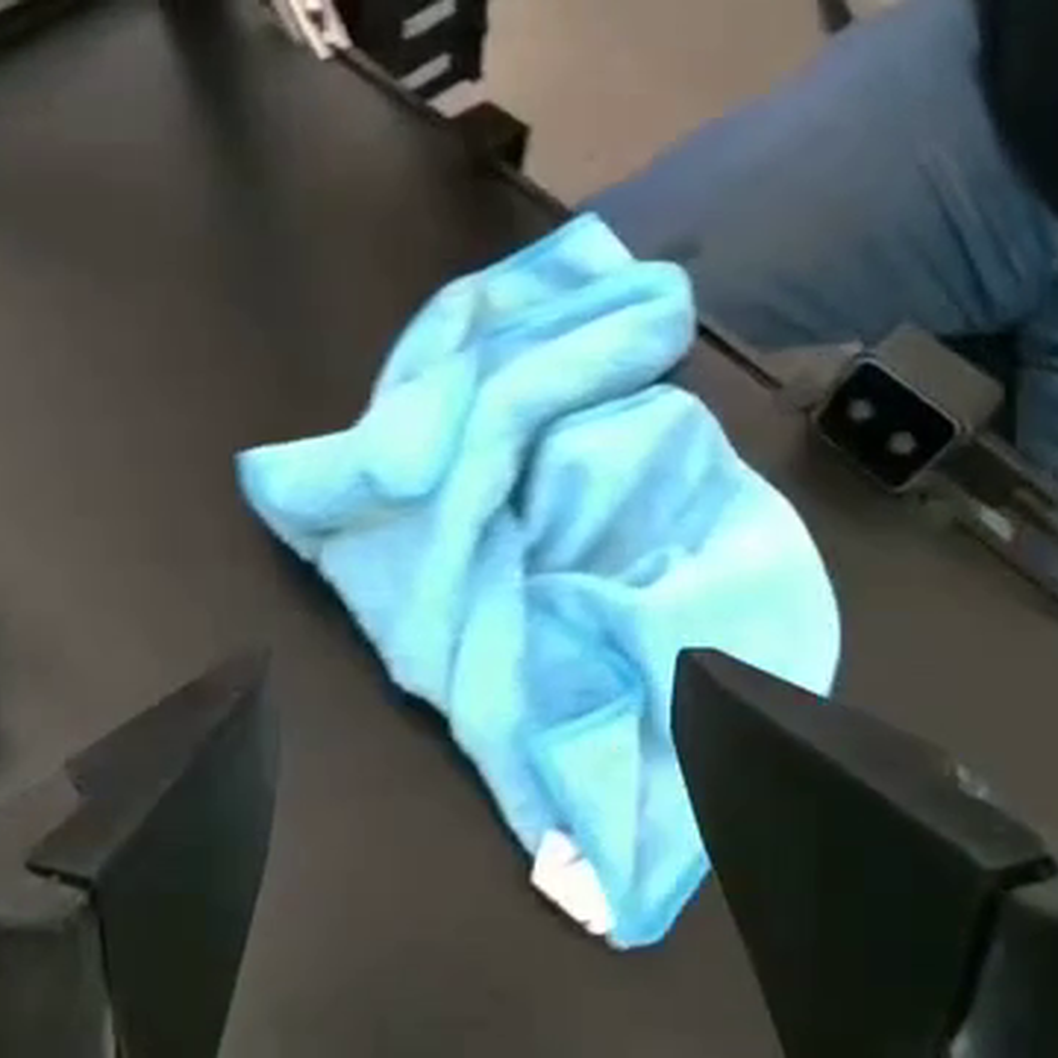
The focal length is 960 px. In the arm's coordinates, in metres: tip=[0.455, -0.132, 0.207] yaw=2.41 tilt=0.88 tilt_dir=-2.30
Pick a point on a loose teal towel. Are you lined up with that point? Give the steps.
Loose teal towel: pixel (556, 559)
Spot straight below the gripper: (445, 944)
Offset right in the picture ≈ 0.039 m
Offset up in the picture ≈ 0.111 m
Picture right, in the arm's axes = (cos(yaw), sin(yaw)) = (cos(2.41), sin(2.41)) = (-0.744, 0.668)
Picture up, in the arm's axes = (-sin(yaw), cos(yaw)) = (-0.668, -0.744)
Move = offset right × picture right + offset up × picture up = 0.039 × (-0.744, 0.668) + 0.111 × (-0.668, -0.744) = (-0.103, -0.057) m
Goal = tip + move = (0.455, -0.132) + (-0.103, -0.057) = (0.352, -0.189) m
Length of the move = √((-0.103)² + (-0.057)²) = 0.118 m
Lined up (within 0.02 m)? 0.118 ≥ 0.02, so no
